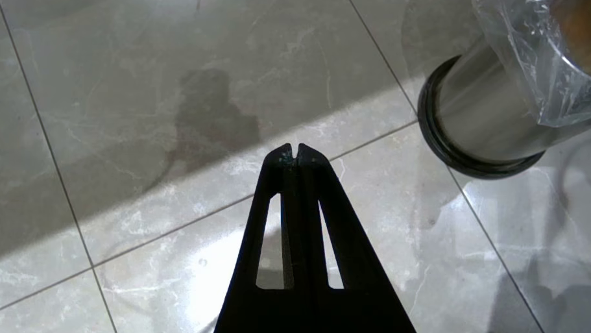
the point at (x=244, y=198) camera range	698 mm
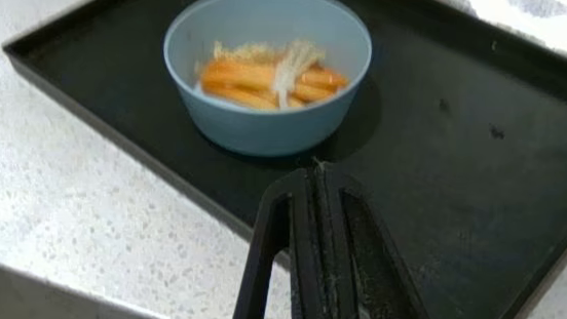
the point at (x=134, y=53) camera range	442 mm
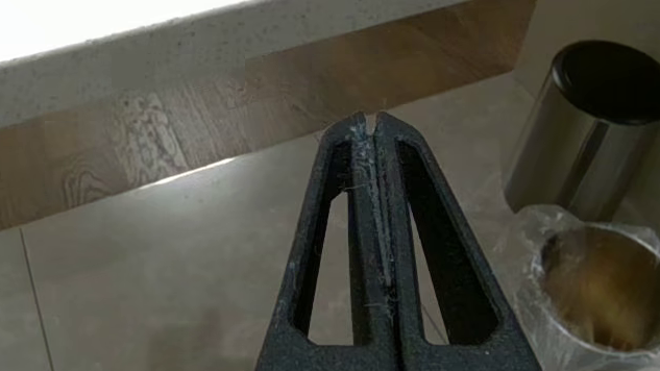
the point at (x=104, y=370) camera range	1077 mm
